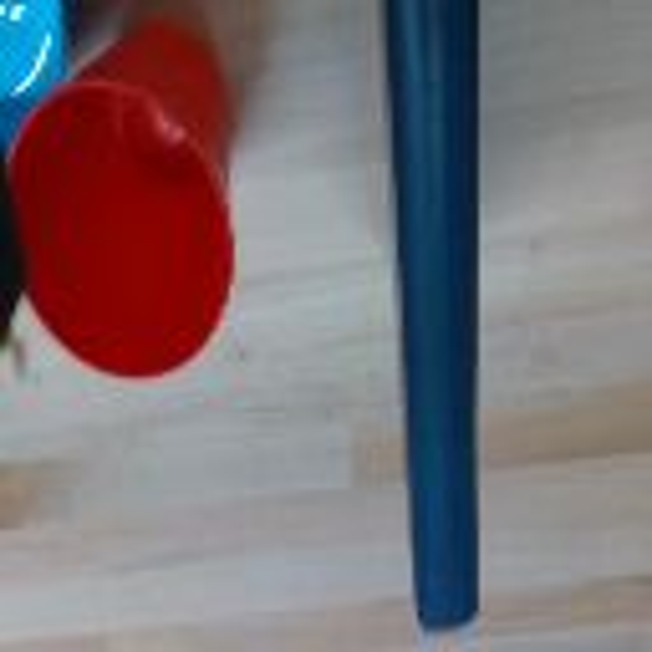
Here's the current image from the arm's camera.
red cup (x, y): column 124, row 236
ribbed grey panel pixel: can't see any ribbed grey panel
